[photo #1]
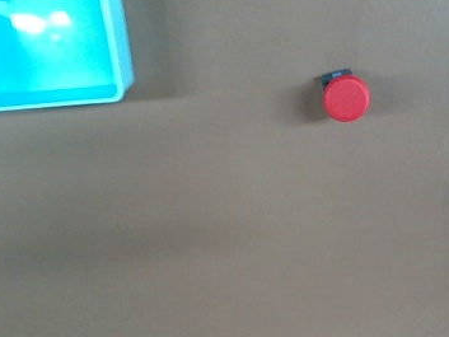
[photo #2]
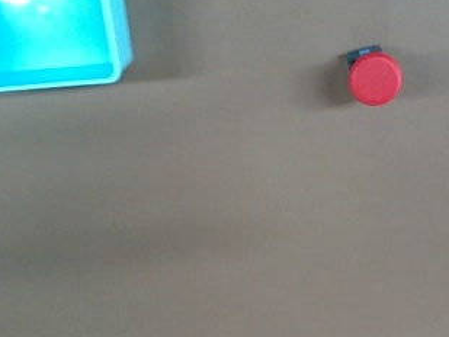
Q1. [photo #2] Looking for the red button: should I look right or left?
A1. right

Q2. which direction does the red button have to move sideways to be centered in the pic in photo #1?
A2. left

